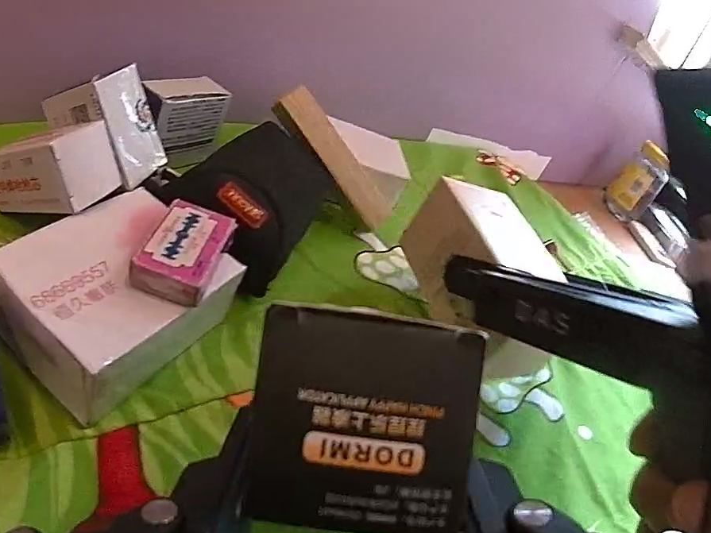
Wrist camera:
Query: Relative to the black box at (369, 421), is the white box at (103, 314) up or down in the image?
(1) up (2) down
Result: 1
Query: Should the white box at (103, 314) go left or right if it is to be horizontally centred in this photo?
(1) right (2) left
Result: 1
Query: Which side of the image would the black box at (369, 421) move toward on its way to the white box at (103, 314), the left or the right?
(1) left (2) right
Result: 1
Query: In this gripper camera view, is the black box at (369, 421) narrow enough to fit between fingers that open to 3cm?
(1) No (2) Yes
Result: 1
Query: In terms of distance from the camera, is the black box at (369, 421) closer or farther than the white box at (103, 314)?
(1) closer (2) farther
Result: 1
